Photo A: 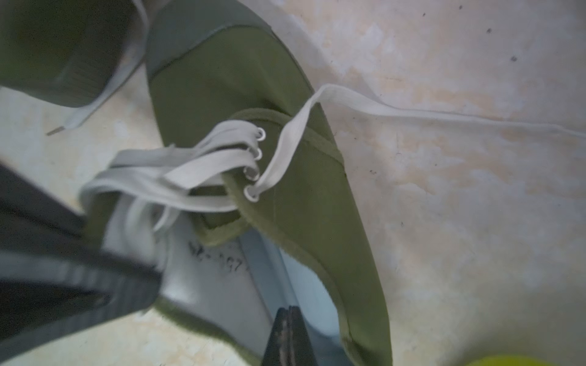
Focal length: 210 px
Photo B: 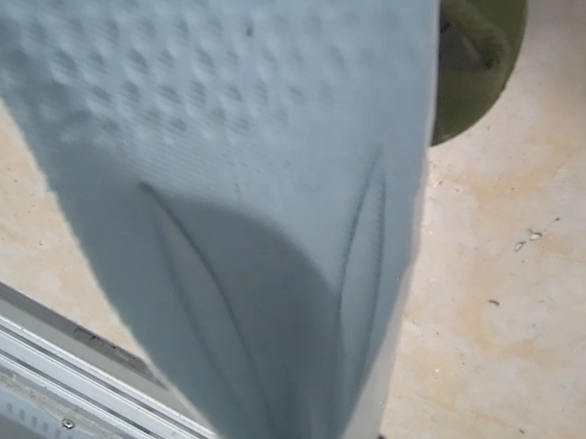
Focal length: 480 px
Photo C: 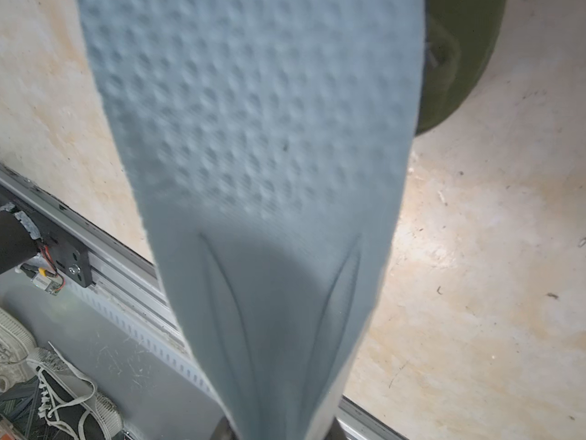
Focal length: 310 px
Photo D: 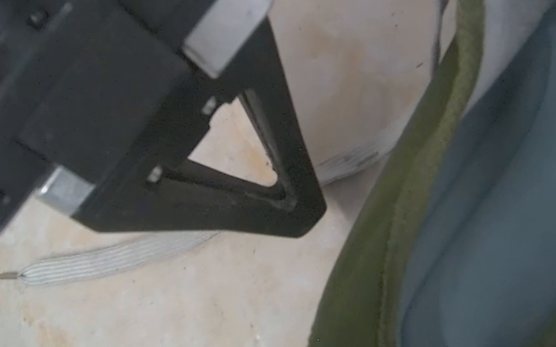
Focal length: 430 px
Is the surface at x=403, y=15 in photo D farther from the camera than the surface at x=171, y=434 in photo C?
no

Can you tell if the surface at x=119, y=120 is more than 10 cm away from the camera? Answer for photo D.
no

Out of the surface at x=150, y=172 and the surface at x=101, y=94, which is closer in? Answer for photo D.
surface at x=101, y=94

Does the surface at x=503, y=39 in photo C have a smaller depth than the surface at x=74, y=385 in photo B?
yes

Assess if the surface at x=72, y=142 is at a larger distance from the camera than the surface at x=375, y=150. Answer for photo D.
no

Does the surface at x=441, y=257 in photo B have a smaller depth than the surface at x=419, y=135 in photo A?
no

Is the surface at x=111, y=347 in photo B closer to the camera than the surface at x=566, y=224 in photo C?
no

